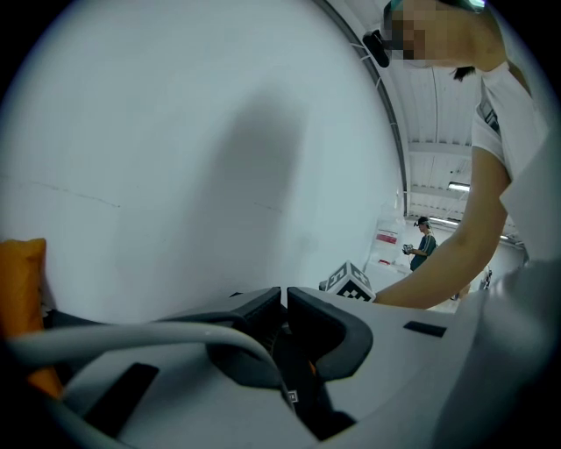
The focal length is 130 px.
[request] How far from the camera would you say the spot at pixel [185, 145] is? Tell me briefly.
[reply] Somewhere near 0.209m.
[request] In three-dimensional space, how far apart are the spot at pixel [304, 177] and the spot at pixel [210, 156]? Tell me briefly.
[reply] Estimated: 0.292m.
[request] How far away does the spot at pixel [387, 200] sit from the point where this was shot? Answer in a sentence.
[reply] The spot at pixel [387, 200] sits about 1.397m away.
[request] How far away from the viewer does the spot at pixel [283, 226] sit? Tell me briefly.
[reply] Approximately 0.407m.
